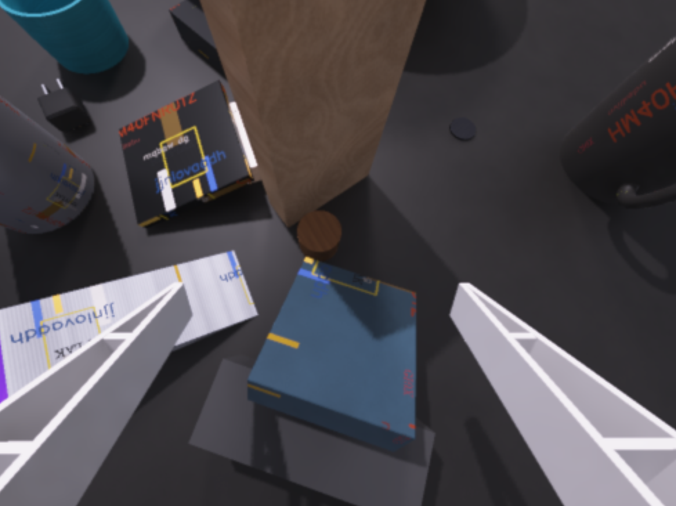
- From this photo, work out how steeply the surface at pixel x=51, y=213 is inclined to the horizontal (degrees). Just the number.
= 90
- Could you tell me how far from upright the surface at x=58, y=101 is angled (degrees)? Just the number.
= 90
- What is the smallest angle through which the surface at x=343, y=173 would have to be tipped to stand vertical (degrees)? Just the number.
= 0
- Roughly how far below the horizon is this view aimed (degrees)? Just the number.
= 72
